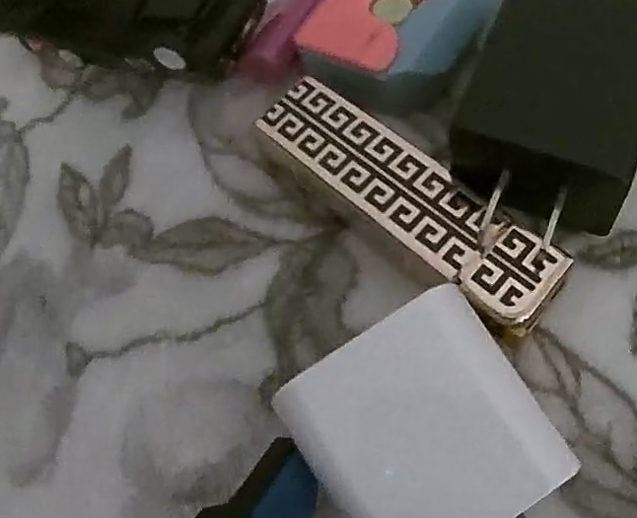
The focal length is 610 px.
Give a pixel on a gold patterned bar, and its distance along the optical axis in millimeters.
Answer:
(404,196), 129 millimeters

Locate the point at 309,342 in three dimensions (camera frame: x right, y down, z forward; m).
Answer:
(-0.002, 0.019, 0.140)

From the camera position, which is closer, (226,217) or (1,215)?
(226,217)

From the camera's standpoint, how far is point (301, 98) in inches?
5.78

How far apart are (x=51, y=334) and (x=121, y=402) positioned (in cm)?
3.3

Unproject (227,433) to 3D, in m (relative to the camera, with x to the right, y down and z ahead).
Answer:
(-0.023, 0.040, 0.139)

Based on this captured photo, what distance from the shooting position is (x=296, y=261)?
0.485 feet

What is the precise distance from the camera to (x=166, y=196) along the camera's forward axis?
0.545ft

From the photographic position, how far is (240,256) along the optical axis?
153 millimetres

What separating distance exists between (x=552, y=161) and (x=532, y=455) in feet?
0.184

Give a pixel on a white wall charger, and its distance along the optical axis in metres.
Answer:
(424, 453), 0.099 metres

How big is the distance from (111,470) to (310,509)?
6.3 cm

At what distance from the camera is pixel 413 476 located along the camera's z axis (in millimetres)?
99

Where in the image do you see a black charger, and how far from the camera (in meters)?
(562, 98), 0.113 meters

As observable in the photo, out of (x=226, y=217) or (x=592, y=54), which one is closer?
(x=592, y=54)

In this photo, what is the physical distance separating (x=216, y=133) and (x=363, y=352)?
89 mm

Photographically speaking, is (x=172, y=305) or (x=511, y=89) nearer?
(x=511, y=89)

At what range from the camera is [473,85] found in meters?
0.119

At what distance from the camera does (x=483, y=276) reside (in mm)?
119

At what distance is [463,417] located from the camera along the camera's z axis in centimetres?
9.9

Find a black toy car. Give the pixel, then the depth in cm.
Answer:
(168, 19), 15.6 cm
